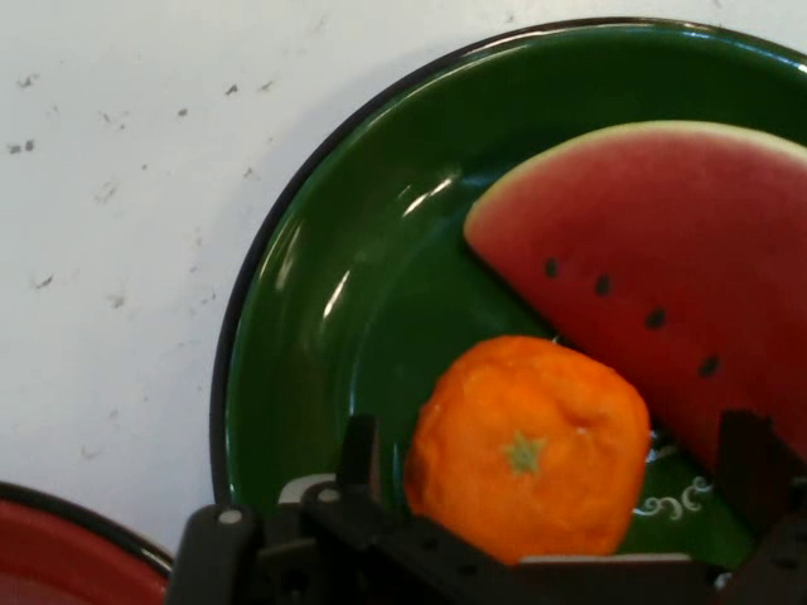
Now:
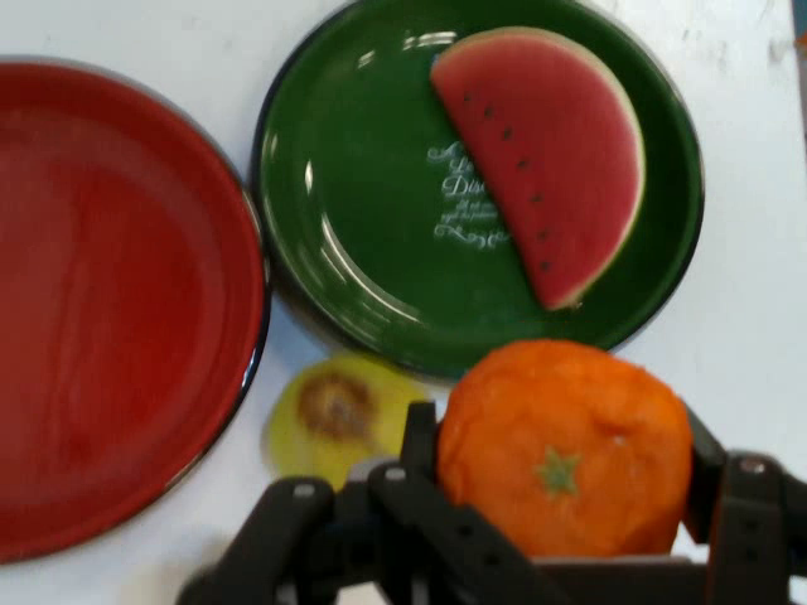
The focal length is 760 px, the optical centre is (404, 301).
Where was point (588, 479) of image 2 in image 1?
moved
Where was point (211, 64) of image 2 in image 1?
[101, 351]
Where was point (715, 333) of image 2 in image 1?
out of view
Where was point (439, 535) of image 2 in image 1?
on the gripper
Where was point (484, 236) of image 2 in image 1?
[675, 495]
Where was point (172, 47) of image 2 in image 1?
[27, 344]
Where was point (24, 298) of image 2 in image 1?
out of view
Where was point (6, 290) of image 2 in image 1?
out of view
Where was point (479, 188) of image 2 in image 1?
hidden
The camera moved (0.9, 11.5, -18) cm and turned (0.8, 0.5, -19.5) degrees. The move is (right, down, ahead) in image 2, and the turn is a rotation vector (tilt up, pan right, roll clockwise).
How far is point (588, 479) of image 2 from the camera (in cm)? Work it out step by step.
Same point in image 1: it moved, so can't triangulate
Estimated depth ≈ 14.3 cm
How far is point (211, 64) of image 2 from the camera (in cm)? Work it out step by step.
Same point in image 1: (101, 351)
Lens distortion: small
Corrected for the turn = (101, 351) rotated by (-0.8, -0.5, 19.5) degrees = (92, 256)
Disparity in y = 256 - 64 = 192 px
Pixels from centre = 256 - 301 = -45 px
Depth = (focal length * move down - pixels from centre * move ahead) / disparity = (760 * 11.5 - (-45) * (-18)) / 192 = (8740 - 810) / 192 = 7930 / 192 = 41.3 cm
